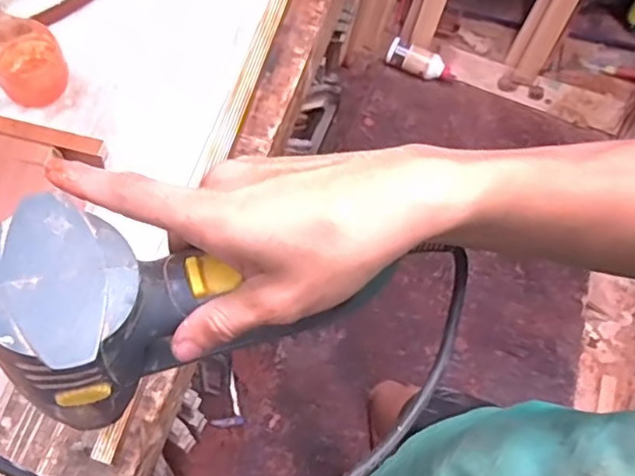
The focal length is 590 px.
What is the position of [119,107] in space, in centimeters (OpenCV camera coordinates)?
(-21.6, -14.0, 64.2)

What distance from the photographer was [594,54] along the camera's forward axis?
188.3 cm

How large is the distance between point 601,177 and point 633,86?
1.76m

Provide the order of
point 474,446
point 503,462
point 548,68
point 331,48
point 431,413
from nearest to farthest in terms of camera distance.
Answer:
point 503,462 → point 474,446 → point 431,413 → point 331,48 → point 548,68

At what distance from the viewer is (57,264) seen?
9.41 inches

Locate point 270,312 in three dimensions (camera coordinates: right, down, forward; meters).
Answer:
(-0.021, 0.033, 0.258)

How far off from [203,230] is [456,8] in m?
1.84

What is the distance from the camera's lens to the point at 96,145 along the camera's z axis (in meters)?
0.60

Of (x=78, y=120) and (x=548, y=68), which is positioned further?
(x=548, y=68)

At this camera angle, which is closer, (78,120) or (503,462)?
(503,462)

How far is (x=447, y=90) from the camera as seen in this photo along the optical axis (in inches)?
70.53

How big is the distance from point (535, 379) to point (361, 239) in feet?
4.39

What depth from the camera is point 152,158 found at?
619 millimetres

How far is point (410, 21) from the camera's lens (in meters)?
1.90

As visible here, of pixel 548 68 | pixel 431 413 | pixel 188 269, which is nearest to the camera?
pixel 188 269

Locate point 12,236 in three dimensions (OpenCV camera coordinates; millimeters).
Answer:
(-131, -1, 241)

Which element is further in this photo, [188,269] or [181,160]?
[181,160]

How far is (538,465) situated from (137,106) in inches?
20.39

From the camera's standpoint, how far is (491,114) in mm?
1765

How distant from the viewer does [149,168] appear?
616mm

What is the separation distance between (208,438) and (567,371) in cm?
85.8

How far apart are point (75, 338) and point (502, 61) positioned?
1.82m

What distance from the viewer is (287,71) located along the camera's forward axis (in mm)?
699
